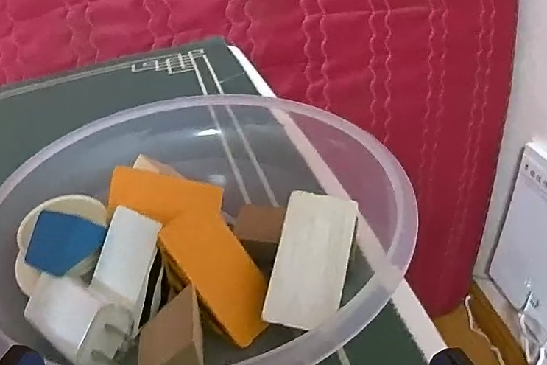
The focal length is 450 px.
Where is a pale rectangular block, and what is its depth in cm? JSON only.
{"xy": [308, 277], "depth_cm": 18.1}
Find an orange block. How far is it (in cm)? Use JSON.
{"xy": [197, 240], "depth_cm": 18.6}
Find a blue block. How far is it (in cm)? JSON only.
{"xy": [62, 240], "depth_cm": 19.1}
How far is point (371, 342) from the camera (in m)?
0.180
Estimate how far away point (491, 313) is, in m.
0.909
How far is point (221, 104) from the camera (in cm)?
30.5
